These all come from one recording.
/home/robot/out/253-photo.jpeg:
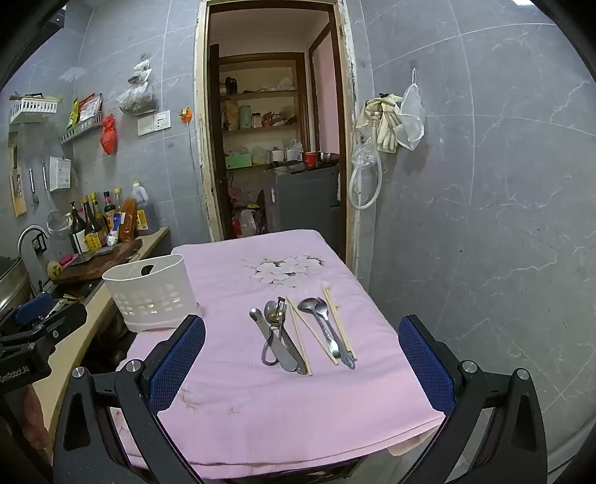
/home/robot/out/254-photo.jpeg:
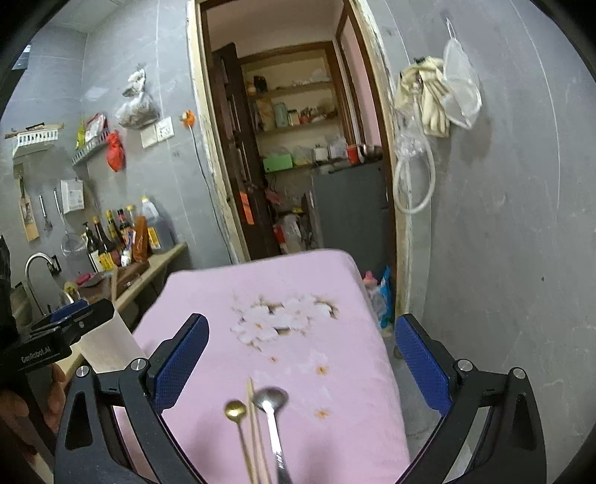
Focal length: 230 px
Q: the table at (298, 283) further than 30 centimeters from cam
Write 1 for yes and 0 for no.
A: 1
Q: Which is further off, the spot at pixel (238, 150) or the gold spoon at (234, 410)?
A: The spot at pixel (238, 150)
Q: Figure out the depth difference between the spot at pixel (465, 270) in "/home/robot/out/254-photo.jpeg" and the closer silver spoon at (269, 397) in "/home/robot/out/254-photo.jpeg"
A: 40.1 centimeters
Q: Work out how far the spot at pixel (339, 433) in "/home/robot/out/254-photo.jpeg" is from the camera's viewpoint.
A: 17.7 centimeters
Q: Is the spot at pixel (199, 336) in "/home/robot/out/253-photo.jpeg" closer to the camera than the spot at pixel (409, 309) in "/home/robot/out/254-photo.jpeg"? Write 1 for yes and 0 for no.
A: 1
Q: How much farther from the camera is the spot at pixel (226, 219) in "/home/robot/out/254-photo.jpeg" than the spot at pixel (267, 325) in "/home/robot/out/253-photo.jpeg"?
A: 51.5 centimeters
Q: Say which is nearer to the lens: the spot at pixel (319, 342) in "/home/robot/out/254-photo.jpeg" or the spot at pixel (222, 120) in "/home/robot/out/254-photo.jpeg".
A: The spot at pixel (319, 342) in "/home/robot/out/254-photo.jpeg"
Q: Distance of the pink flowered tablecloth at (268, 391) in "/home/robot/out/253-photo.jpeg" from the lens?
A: 25.5 centimeters
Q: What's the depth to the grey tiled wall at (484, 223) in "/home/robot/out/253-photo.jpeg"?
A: 51.1 centimeters
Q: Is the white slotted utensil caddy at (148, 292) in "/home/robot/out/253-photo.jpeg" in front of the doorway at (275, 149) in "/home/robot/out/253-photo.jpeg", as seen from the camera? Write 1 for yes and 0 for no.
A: 1
